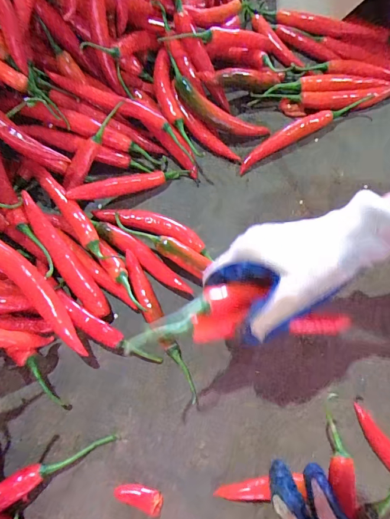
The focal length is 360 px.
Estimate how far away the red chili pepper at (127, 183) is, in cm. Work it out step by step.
Opposite edges: (65, 194), (190, 173)
True size ≈ 13.7 cm
Apparent size = √((190 - 65)² + (194 - 173)²) = 127 px
Distance from the camera = focal length × true size / apparent size = 360 × 13.7 / 127 = 38.8 cm
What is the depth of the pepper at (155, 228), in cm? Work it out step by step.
Opposite edges: (95, 212), (207, 252)
True size ≈ 12.8 cm
Apparent size = √((207 - 95)² + (252 - 212)²) = 119 px
Distance from the camera = focal length × true size / apparent size = 360 × 12.8 / 119 = 38.7 cm
